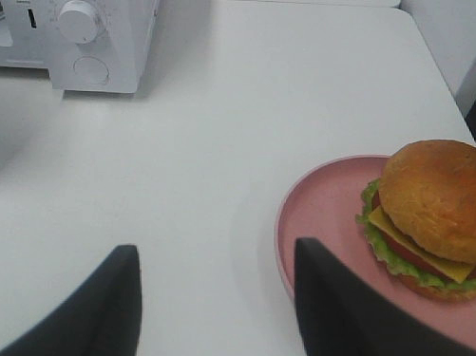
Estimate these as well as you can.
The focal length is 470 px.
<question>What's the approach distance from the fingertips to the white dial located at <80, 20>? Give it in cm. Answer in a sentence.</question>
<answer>Along where the gripper points, the separation between its tips and the white dial located at <80, 20> is 35.0 cm.</answer>
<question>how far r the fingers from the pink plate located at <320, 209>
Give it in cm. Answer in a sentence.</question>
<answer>Right now, the pink plate is 32.1 cm from the gripper tips.</answer>
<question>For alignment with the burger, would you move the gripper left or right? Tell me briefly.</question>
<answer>Measured against the claw, the burger lies right.</answer>
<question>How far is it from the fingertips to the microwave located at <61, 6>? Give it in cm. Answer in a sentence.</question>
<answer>The microwave located at <61, 6> lies roughly 38.8 cm from the fingertips.</answer>
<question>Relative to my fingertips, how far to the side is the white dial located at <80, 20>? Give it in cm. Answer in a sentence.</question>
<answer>Laterally, the white dial located at <80, 20> lies away from the gripper tips by 11.3 cm to the left.</answer>
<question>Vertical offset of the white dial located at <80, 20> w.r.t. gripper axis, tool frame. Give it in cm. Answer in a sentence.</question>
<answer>According to the wrist camera, the white dial located at <80, 20> sits relative to the claw's center line at 2.7 cm up.</answer>
